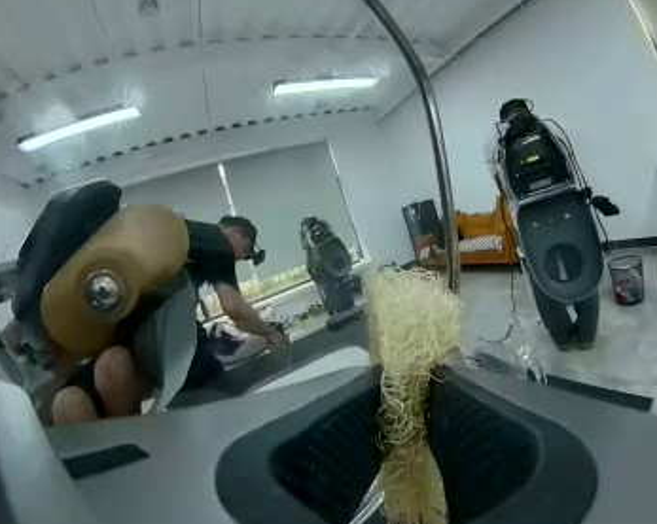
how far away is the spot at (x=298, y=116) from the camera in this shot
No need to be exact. The depth is 169 in.
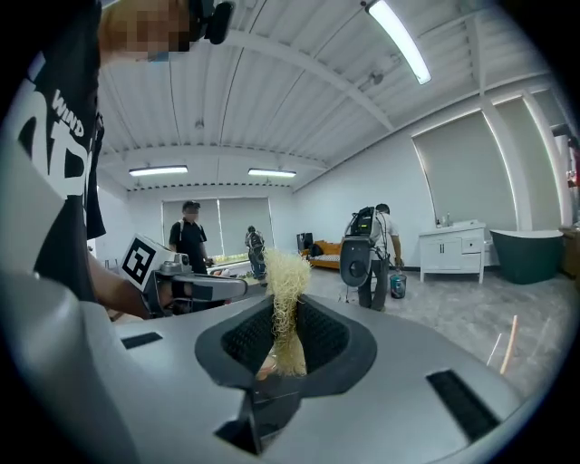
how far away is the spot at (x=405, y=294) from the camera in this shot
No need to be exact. The depth is 57 in.
